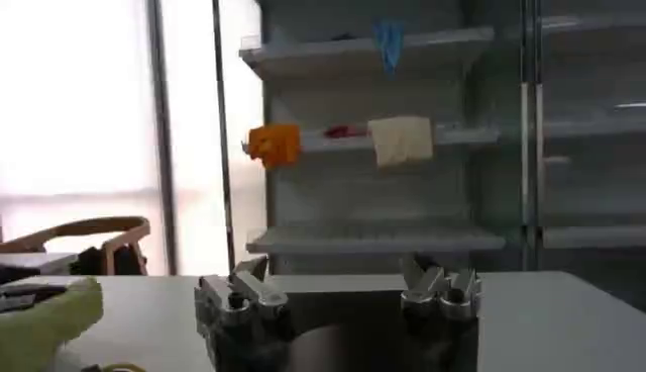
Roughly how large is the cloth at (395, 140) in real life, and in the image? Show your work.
Actual size ≈ 19.8 cm
Edge pixels: (373, 144), (432, 134)
Apparent size = √((432 - 373)² + (144 - 134)²) = 60 px
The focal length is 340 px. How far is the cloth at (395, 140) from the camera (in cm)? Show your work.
Depth = focal length · actual size / apparent size = 340 · 19.8 / 60 = 112.2 cm
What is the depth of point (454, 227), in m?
1.289
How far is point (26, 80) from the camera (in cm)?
200.6
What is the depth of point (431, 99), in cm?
148.2
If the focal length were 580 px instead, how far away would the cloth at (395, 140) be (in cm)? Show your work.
Depth = focal length · actual size / apparent size = 580 · 19.8 / 60 = 191.4 cm
